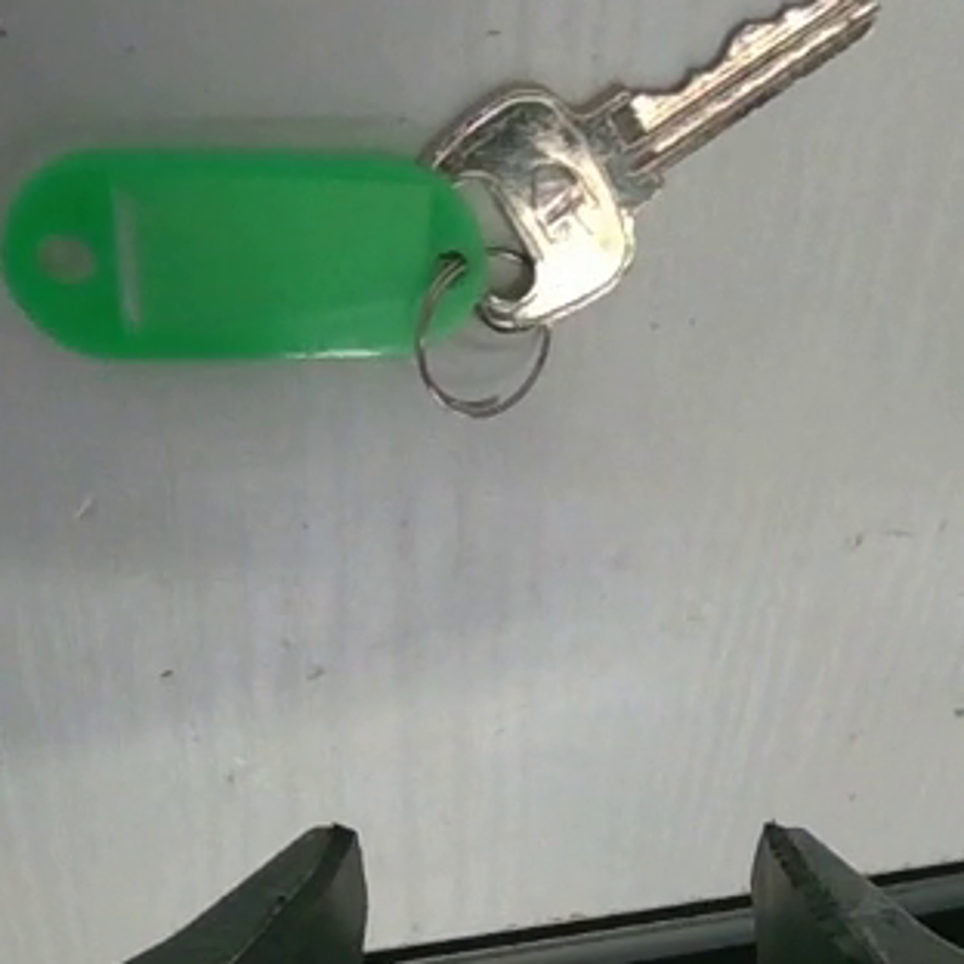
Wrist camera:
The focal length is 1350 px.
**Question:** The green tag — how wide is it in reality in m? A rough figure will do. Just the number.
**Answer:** 0.02

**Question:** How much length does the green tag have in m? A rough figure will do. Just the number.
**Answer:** 0.05

